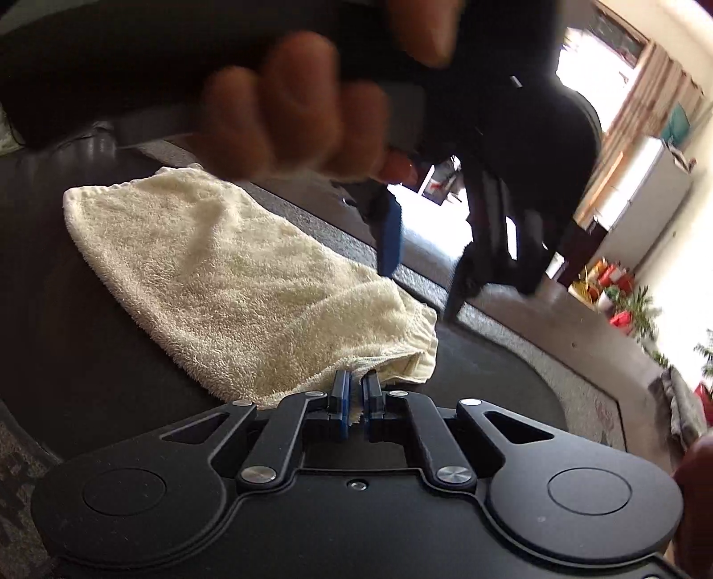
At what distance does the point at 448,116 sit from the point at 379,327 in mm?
156

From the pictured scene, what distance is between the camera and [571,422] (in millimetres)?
253

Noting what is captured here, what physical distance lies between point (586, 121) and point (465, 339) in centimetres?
23.4

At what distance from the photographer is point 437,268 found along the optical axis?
1.149 ft

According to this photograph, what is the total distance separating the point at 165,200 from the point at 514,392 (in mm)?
352

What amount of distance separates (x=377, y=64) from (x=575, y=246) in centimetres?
96.1

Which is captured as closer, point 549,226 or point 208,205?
point 549,226

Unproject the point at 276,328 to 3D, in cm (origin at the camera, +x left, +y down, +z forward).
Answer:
(5.1, 2.0, 20.6)

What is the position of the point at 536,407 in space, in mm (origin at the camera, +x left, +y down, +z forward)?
(-158, 98, 251)

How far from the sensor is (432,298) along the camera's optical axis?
0.306 m

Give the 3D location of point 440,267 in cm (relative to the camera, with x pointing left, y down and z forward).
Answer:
(-9.1, -3.1, 35.2)

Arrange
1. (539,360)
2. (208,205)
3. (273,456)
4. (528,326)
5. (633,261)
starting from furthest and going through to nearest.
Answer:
(633,261) > (528,326) > (539,360) > (208,205) > (273,456)

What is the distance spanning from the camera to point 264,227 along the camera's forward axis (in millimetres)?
273

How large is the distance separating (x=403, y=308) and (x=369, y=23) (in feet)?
0.688

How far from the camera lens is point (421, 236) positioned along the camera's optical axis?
0.387 m

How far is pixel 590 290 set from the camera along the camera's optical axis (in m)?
2.458

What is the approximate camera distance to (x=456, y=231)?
17.41 inches

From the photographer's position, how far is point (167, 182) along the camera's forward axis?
27.2 cm

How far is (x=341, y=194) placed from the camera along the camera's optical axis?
389mm

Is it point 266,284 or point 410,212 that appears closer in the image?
point 266,284

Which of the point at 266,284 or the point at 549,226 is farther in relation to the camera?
the point at 266,284

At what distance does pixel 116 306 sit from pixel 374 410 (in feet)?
0.602

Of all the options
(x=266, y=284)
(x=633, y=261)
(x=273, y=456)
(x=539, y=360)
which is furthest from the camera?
(x=633, y=261)
